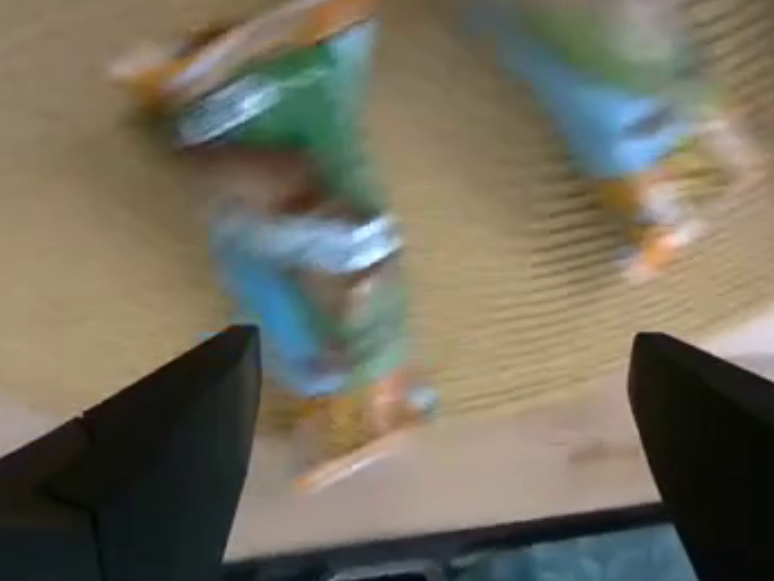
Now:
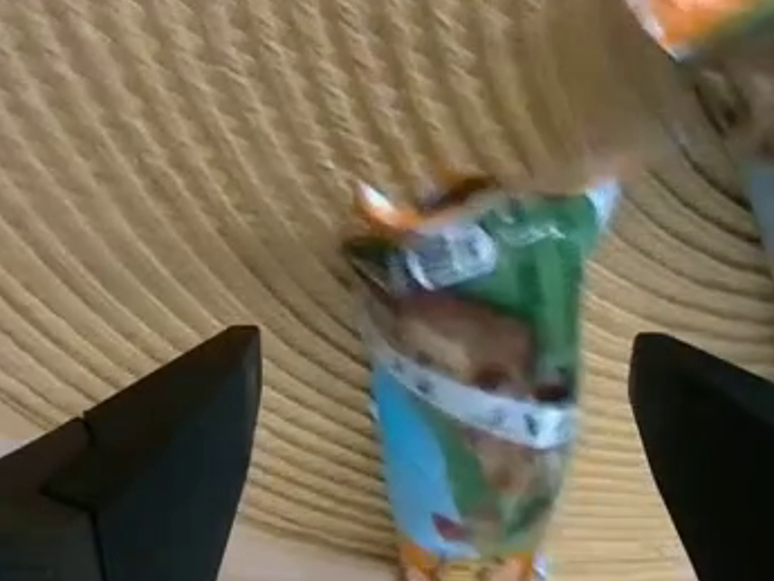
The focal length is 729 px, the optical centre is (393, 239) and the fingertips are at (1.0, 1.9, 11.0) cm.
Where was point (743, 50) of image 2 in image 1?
out of view
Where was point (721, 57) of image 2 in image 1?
out of view
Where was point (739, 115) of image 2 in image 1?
out of view
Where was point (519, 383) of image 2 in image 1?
[322, 209]
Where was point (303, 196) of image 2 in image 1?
[93, 93]
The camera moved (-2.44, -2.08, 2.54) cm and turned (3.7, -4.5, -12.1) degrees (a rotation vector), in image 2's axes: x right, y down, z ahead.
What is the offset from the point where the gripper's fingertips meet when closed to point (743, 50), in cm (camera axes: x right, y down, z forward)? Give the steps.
Same point in image 1: out of view, so can't triangulate
Estimated depth ≈ 9.0 cm
Right of the camera = (x − centre x) × depth ÷ focal length = (743 − 393) × 9.0 ÷ 729 = 4.3 cm
Down from the camera = (y − centre y) × depth ÷ focal length = (50 − 239) × 9.0 ÷ 729 = -2.3 cm
From the fingertips = (right, down, depth) − fingertips = (4.3, -2.3, 9.0) − (1.0, 1.9, 11.0) = (3.3, -4.2, -2.0) cm
Between the fingers? no
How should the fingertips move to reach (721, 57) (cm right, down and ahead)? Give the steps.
Same point in image 1: out of view, so can't triangulate
Estimated depth ≈ 9.1 cm
Right of the camera = (x − centre x) × depth ÷ focal length = (721 − 393) × 9.1 ÷ 729 = 4.1 cm
Down from the camera = (y − centre y) × depth ÷ focal length = (57 − 239) × 9.1 ÷ 729 = -2.3 cm
From the fingertips = (right, down, depth) − fingertips = (4.1, -2.3, 9.1) − (1.0, 1.9, 11.0) = (3.1, -4.2, -1.9) cm
Between the fingers? no
